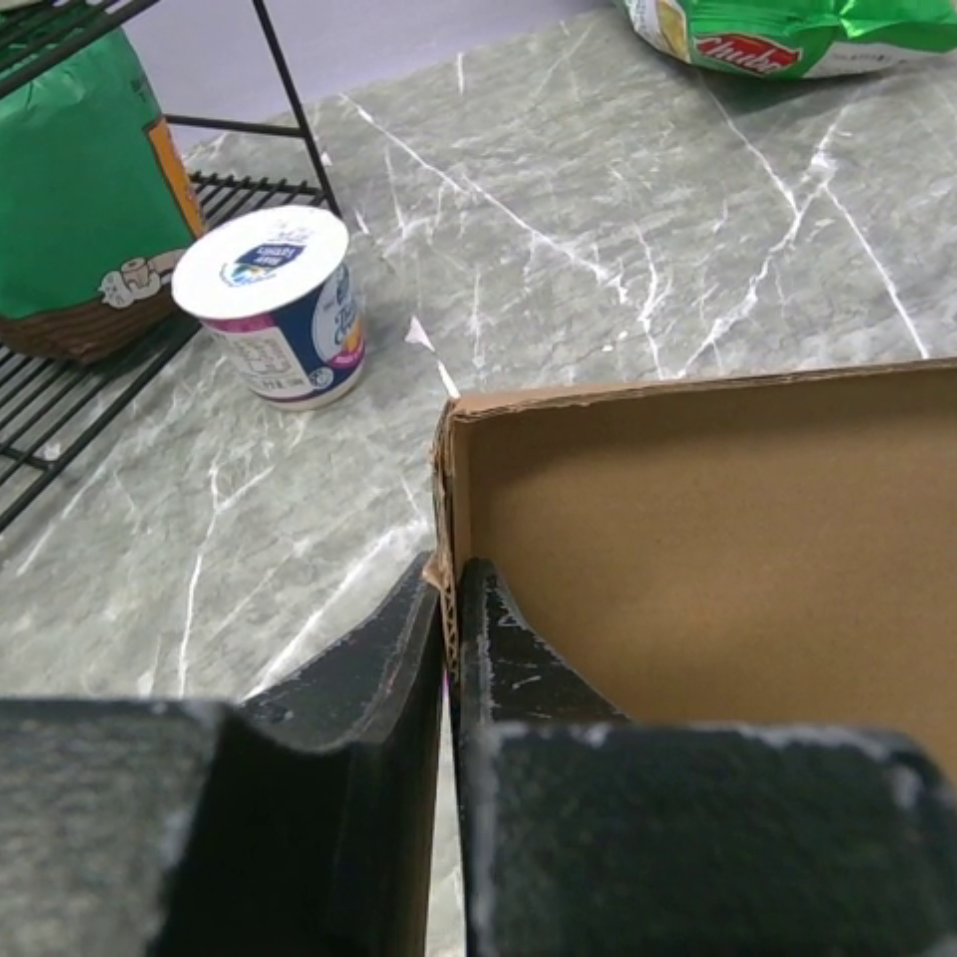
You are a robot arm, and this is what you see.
Under 0.1m from my fingertips to the yogurt cup?
=> no
0.6m forward along the gripper axis — would that still leave it short of the green chip bag seen at (756, 38)?
=> no
is the green chip bag seen at (756, 38) left of the jaws
=> no
Fingertips: closer than 0.14m to the paper box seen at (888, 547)?
=> yes
